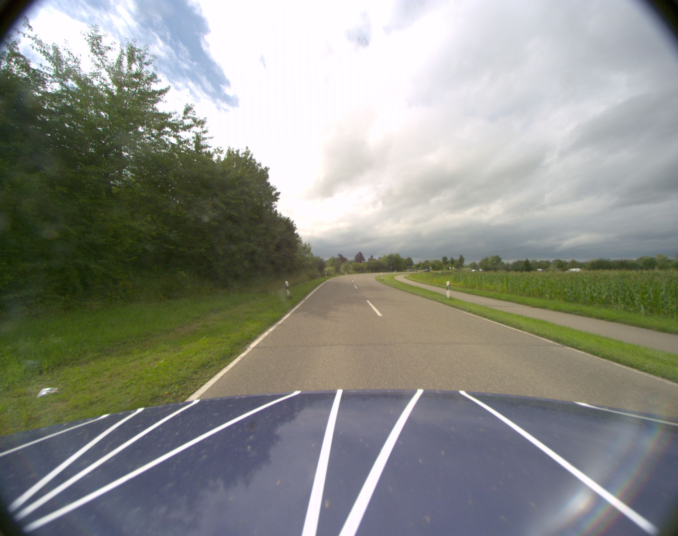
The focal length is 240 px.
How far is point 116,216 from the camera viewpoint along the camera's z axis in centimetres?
1003

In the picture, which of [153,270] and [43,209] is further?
[153,270]

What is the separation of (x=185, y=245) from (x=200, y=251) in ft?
2.69

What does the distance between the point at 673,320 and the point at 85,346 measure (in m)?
17.5

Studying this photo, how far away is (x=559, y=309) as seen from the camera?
1121 centimetres

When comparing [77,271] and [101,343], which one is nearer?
[101,343]

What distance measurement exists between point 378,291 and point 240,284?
33.2 feet

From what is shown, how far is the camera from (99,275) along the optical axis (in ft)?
29.6

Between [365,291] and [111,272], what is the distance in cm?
1461

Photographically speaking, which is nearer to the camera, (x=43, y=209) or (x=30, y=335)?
(x=30, y=335)

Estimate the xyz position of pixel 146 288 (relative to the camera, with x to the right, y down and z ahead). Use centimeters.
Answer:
(-924, 86, 1132)

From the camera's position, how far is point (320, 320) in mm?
7876

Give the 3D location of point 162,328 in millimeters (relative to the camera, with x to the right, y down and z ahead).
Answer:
(-4871, 1591, 6517)

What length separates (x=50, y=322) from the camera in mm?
7216

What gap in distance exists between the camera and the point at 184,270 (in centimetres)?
1430

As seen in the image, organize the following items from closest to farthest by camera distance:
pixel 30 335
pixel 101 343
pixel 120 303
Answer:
pixel 101 343, pixel 30 335, pixel 120 303

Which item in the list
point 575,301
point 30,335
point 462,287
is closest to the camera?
point 30,335

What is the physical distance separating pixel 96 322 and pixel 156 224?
772 cm

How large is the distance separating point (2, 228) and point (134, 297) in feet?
13.8

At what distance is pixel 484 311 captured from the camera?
1082 centimetres

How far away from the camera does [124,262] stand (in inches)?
418

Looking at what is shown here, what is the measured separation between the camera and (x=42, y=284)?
25.7 feet

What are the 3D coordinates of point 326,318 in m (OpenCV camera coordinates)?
(-0.47, 1.63, 8.15)
